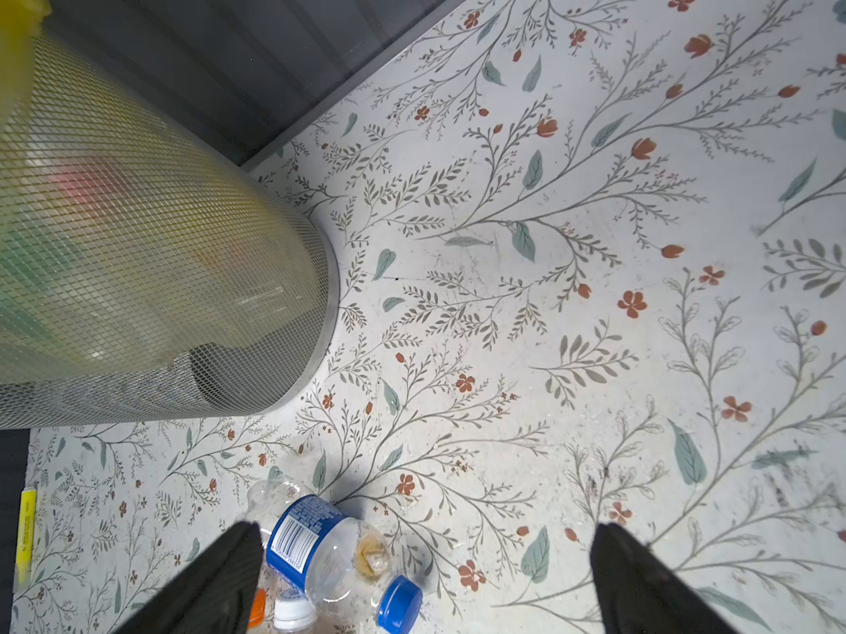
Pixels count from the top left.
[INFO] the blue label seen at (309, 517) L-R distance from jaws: Left 0.092 m.
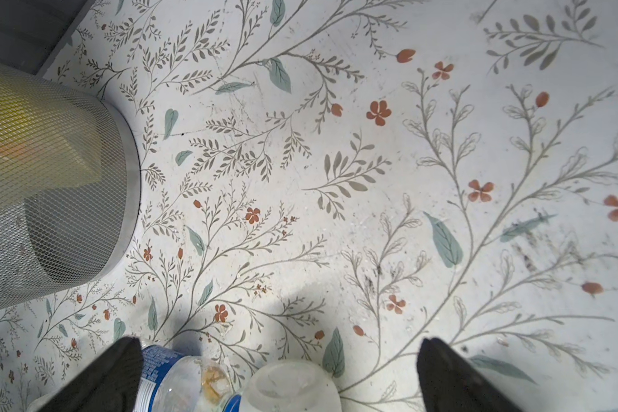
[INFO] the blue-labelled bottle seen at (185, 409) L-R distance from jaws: Left 0.076 m.
